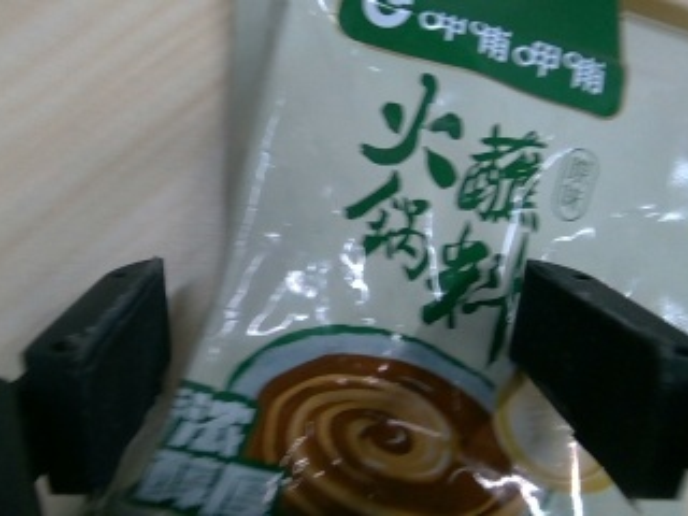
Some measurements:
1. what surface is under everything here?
Light wood-grain surface
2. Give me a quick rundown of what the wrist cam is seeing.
A shiny pale packet with green Chinese lettering, labelled as hot pot dipping sauce, fills most of the view. Its front shows a picture of swirled brown sauce. Two black gripper fingers come in from the left and right edges, and a light wood-look surface shows on the left.
3. Quick one: depth of the spot at 158,454? Use a full sentence.
As far as I can tell, the spot at 158,454 is 7.9 centimeters from the camera.
4. Quick one: depth of the packet at 448,216? Use a full sentence.
As far as I can tell, the packet at 448,216 is 9.7 centimeters from the camera.
5. Work out how far the spot at 37,282 is from the camera's viewpoint. Use a full sentence.
Seen from the camera, the spot at 37,282 lies at a depth of 10.1 centimeters.
6. From the camera's point of view, how much farther is the spot at 104,151 than the spot at 658,456? Use a full sentence.
The depth gap between the spot at 658,456 and the farther spot at 104,151 is 4.4 centimeters.
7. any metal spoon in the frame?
No, there's no spoon in view.
